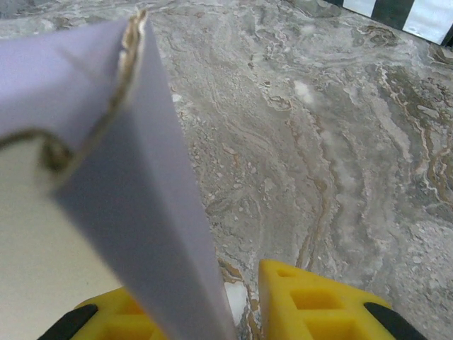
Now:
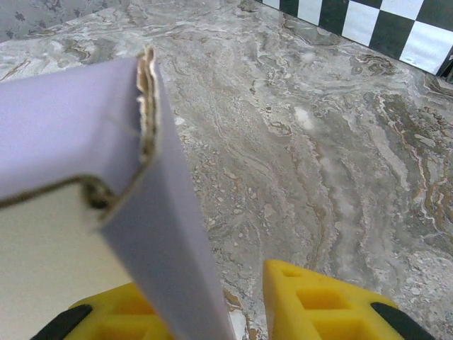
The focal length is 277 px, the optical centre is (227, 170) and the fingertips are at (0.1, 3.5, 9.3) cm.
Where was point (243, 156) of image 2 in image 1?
[242, 131]
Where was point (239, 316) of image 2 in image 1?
[240, 287]
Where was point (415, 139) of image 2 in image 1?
[418, 111]
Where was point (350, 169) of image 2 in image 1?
[351, 142]
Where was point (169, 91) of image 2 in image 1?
[165, 67]
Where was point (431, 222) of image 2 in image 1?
[433, 193]
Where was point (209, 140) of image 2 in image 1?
[207, 116]
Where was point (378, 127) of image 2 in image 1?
[380, 100]
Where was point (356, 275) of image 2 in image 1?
[357, 246]
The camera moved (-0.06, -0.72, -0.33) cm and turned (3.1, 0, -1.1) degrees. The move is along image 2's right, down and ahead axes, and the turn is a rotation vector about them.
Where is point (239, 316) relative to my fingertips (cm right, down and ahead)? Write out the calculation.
Match in image 1: (240, 287)
Lens distortion: small
With the camera's turn undone = (240, 287) rotated by (-3.1, 0, 1.1) degrees = (238, 305)
Parallax in y = 305 - 316 = -11 px
Pixels from centre = 305 - 170 = 135 px
Depth = (focal length · move down - pixels from centre · move ahead) / parallax = (277 · (-0.72) - 135 · (-0.33)) / (-11) = (-199.44 - (-44.55)) / (-11) = -154.89 / (-11) = 14.1 cm
Right of the camera = (x - centre x) · depth / focal length = (239 - 227) · 14.1 / 277 = 0.6 cm
Down from the camera = (y - centre y) · depth / focal length = (316 - 170) · 14.1 / 277 = 7.4 cm
From the fingertips = (right, down, depth) - fingertips = (0.6, 7.4, 14.1) - (0.1, 3.5, 9.3) = (0.5, 3.9, 4.8) cm
Between the fingers? no
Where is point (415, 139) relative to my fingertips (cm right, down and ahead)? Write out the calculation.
Match in image 1: (418, 111)
Lens distortion: small
With the camera's turn undone = (418, 111) rotated by (-3.1, 0, 1.1) degrees = (417, 130)
Parallax in y = 130 - 139 = -9 px, too small to triangulate
Estimated depth ≈ 22.0 cm
Right of the camera ≈ 15.1 cm
Down from the camera ≈ -2.4 cm
From the fingertips = (right, down, depth) - fingertips = (15.1, -2.4, 22.0) - (0.1, 3.5, 9.3) = (15.0, -5.9, 12.7) cm
Between the fingers? no
